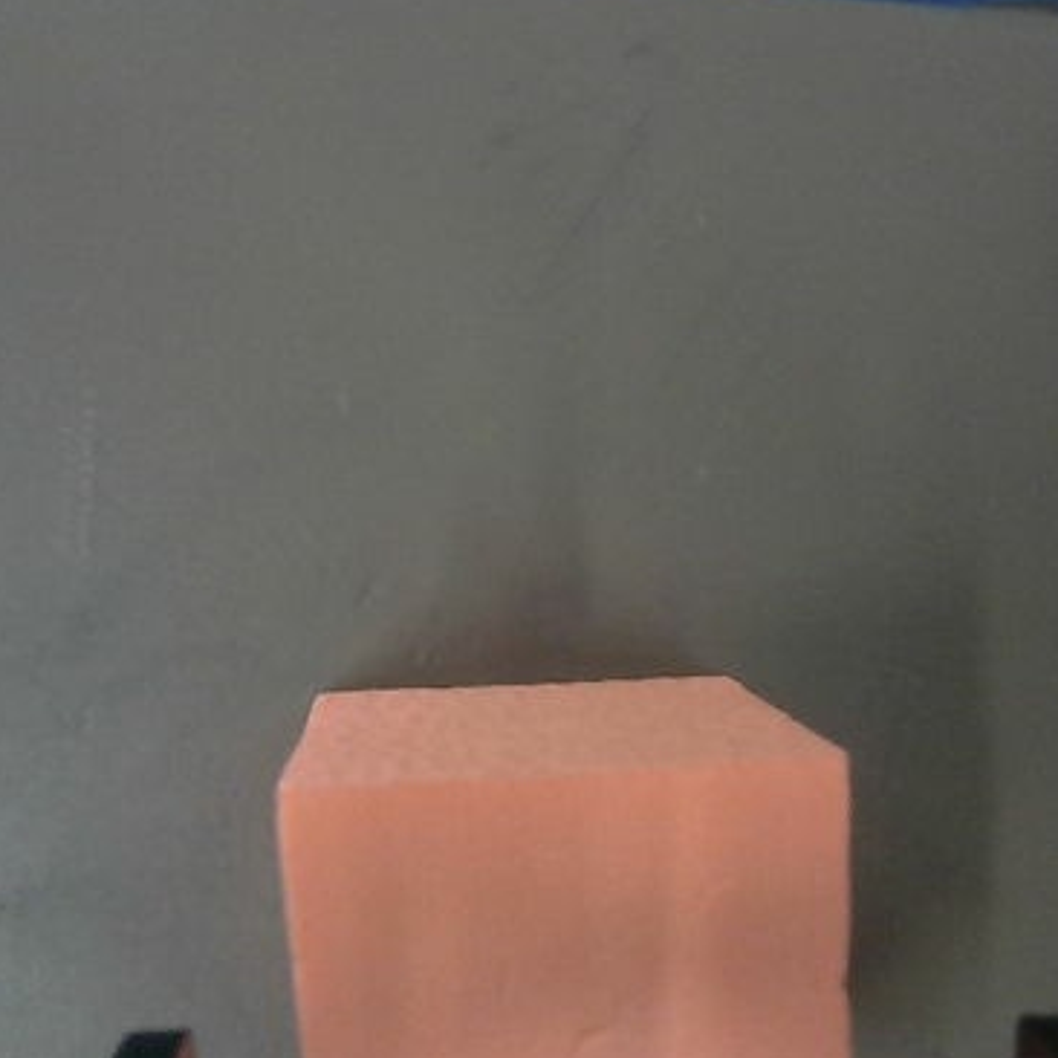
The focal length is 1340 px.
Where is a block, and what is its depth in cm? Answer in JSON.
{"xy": [565, 940], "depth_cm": 13.6}
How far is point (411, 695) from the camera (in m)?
0.186
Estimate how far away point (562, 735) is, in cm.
15.5
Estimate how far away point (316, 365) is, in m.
0.187
